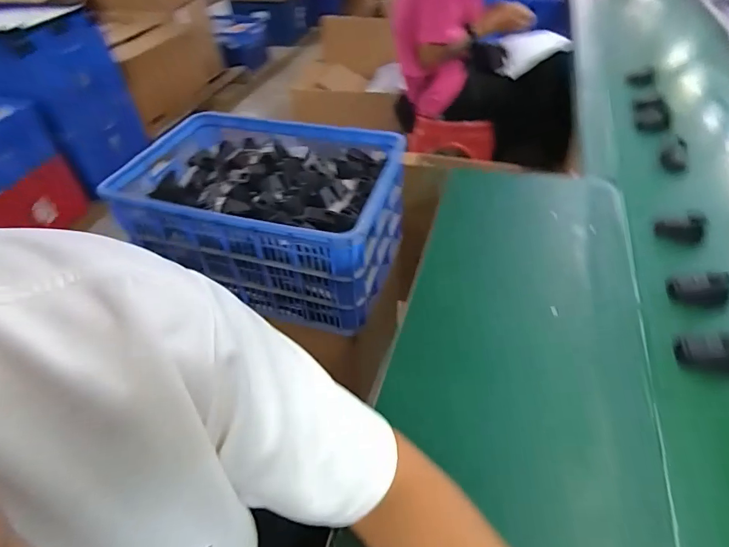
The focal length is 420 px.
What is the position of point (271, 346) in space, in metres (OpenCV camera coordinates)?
(-0.061, 0.048, 0.277)

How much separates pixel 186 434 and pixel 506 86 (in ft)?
5.072

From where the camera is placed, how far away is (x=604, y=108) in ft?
4.328

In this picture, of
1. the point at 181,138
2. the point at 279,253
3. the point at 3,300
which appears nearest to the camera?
the point at 3,300

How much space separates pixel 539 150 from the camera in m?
1.435

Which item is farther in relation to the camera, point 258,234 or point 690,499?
point 258,234

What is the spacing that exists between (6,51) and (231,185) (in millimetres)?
1613

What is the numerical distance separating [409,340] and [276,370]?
470mm

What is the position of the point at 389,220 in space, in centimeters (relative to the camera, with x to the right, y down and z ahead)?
(6.2, -13.2, 104.7)

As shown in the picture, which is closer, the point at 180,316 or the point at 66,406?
the point at 66,406

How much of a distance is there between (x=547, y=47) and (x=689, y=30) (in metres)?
1.143

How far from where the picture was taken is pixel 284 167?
1028mm

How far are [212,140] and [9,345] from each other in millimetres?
1099

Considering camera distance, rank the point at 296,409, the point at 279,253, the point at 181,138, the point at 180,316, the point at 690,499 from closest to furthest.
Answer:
the point at 180,316 < the point at 296,409 < the point at 690,499 < the point at 279,253 < the point at 181,138

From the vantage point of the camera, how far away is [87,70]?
2.031 m

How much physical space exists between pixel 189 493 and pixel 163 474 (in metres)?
0.029

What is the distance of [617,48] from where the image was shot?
2126mm

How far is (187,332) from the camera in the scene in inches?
8.29

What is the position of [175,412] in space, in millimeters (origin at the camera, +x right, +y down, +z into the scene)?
(-92, 68, 204)

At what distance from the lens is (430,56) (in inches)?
54.17

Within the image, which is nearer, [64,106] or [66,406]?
[66,406]

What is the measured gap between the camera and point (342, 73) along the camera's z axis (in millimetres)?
2310

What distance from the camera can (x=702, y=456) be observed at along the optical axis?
21.24 inches
